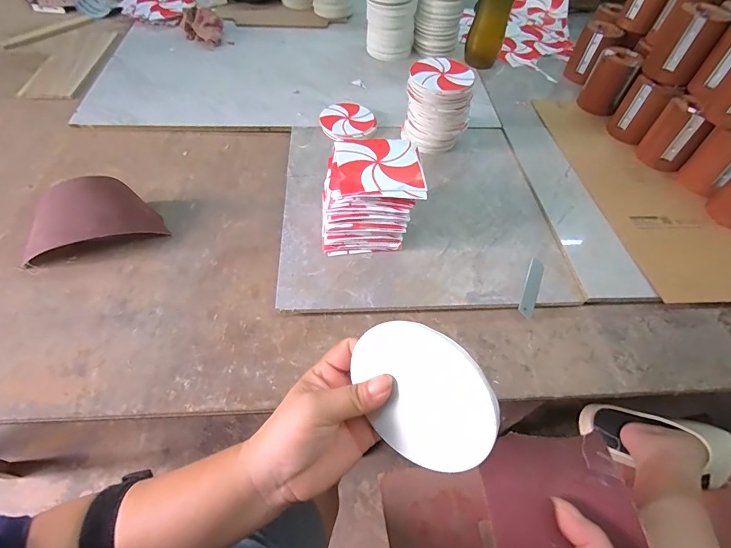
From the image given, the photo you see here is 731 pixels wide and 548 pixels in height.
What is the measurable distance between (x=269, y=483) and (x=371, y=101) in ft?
2.334

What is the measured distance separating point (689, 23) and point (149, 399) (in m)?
0.936

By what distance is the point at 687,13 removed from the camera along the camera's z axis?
61.5cm

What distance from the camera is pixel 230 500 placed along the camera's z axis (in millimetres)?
237

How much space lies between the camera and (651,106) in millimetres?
676

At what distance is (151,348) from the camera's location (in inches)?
17.91

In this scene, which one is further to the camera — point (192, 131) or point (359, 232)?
point (192, 131)

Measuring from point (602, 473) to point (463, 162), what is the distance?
52.0cm

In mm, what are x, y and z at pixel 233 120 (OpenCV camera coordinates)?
(-249, -289, 730)

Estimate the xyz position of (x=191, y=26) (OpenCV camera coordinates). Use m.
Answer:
(-0.385, -0.545, 0.854)

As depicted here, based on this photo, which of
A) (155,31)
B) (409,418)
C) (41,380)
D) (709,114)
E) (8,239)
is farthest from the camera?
(155,31)

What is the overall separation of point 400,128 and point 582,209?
34.0 centimetres

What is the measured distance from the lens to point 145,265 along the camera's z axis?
0.528 metres

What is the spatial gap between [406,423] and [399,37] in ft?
2.759

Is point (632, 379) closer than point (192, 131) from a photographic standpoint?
Yes

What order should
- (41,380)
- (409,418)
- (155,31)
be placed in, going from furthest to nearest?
(155,31)
(41,380)
(409,418)

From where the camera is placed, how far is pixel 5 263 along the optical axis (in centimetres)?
51.7

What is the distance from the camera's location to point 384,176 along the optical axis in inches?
18.67

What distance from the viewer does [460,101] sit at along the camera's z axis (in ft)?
1.967

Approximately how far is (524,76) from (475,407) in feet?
2.844

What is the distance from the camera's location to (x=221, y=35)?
88.0cm

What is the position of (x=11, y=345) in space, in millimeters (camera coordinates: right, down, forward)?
(-413, 83, 451)

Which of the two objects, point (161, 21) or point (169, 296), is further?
point (161, 21)
